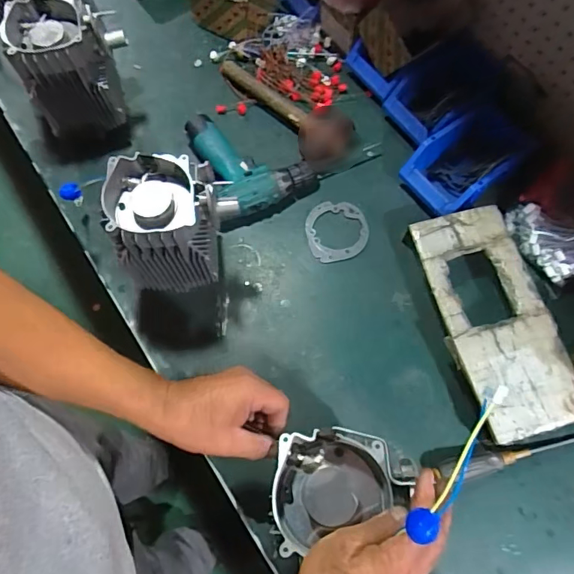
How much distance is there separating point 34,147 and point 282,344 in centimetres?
58.1

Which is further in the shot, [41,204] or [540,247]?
[41,204]

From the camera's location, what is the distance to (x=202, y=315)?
0.708 meters

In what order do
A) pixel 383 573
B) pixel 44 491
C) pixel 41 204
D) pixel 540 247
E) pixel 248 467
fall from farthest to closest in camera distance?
pixel 41 204 > pixel 540 247 > pixel 248 467 > pixel 383 573 > pixel 44 491

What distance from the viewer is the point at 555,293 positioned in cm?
71.1

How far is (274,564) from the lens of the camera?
0.584m

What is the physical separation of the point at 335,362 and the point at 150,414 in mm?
333

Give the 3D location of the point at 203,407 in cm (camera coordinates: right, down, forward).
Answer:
(-7.6, 10.9, 41.8)

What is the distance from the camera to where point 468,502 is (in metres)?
0.612

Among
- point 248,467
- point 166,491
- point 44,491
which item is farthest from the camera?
point 166,491

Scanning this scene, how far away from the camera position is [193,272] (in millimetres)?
650

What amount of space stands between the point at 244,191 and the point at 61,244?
1.149 meters

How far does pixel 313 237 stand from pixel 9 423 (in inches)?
21.31

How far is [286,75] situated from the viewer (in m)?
0.853

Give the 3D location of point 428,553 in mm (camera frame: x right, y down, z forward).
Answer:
(119, 224, 385)

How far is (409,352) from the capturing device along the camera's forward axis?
26.46 inches

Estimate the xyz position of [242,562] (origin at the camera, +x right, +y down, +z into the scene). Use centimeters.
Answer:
(-11.6, 72.7, 121.4)

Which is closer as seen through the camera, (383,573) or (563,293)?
(383,573)

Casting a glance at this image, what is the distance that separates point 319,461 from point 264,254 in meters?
0.371

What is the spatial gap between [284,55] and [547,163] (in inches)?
19.84

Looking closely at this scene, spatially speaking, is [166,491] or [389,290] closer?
[389,290]

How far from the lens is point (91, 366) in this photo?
0.381m

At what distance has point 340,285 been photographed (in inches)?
28.42
